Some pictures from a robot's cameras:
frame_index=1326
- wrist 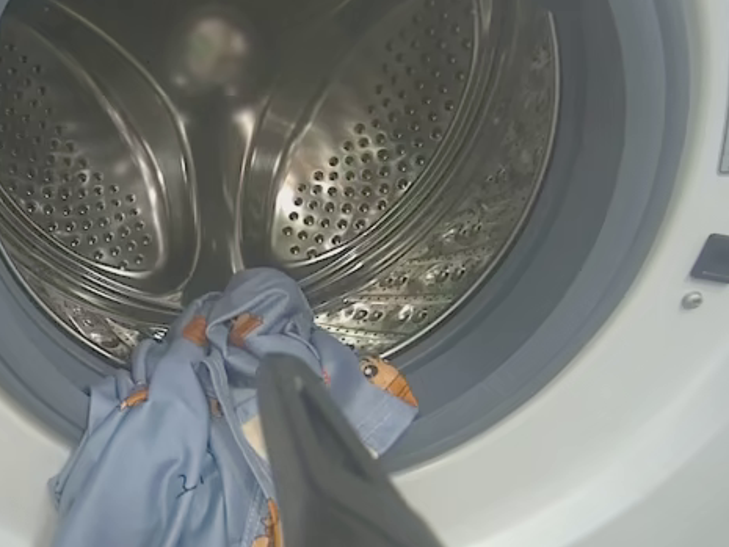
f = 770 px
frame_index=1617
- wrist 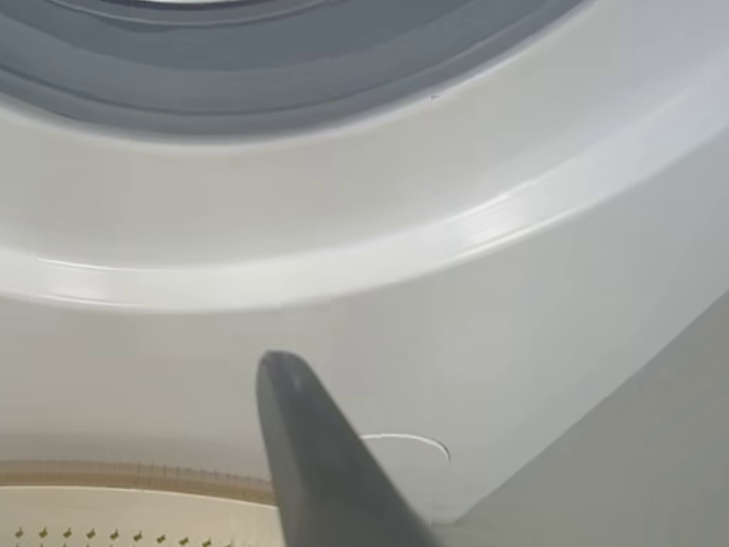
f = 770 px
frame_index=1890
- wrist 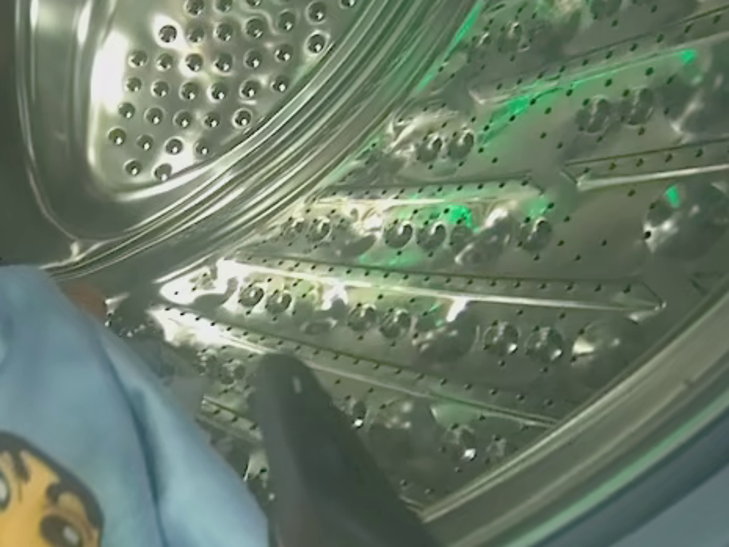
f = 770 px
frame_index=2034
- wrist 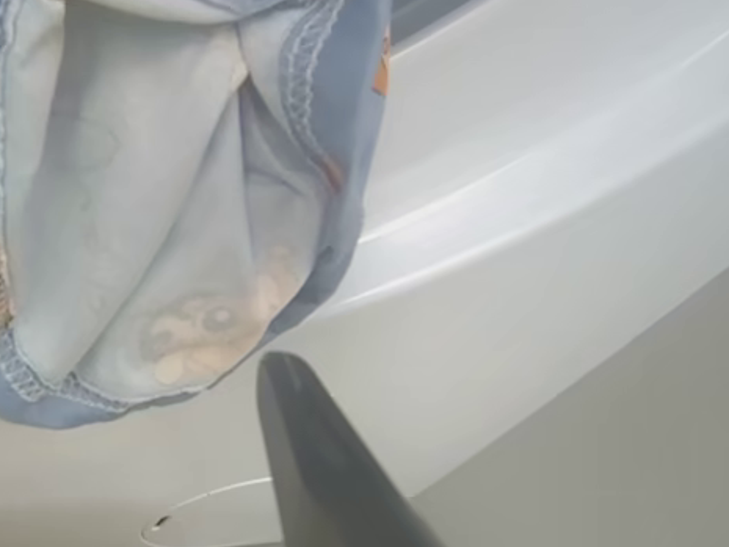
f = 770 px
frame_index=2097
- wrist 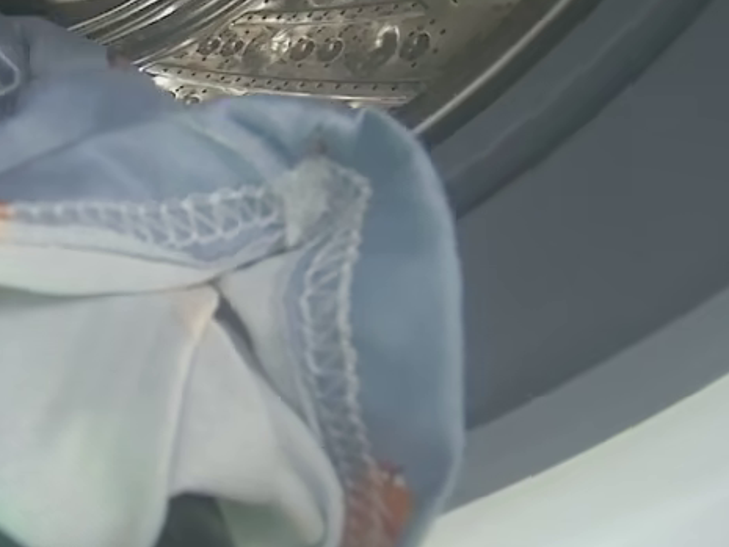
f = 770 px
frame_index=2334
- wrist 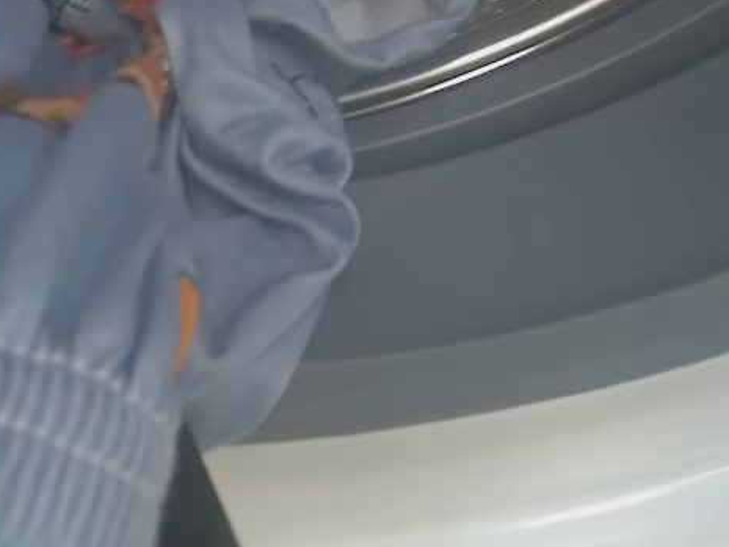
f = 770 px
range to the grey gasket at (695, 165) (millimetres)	161
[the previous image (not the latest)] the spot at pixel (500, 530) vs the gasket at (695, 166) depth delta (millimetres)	62
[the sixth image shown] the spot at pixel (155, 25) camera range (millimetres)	142
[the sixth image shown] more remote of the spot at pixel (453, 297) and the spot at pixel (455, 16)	spot at pixel (455, 16)
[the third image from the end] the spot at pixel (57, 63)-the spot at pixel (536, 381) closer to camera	spot at pixel (57, 63)
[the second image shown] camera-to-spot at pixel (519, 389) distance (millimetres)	450
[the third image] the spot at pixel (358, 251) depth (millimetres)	372
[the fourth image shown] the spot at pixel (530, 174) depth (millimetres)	254
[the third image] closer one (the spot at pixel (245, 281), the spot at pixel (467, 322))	spot at pixel (467, 322)
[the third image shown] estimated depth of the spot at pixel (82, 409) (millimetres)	142
